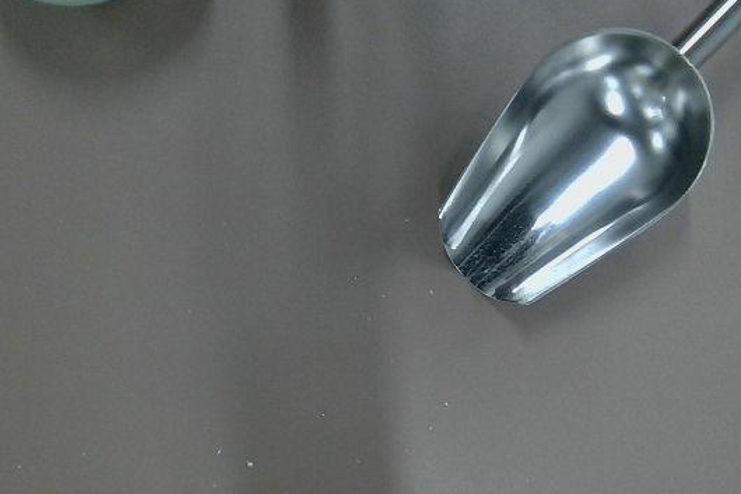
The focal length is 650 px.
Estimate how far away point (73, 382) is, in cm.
37.9
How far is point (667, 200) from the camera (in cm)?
32.3
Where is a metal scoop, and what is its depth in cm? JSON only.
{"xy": [601, 142], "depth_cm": 32.8}
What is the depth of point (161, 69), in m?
0.374
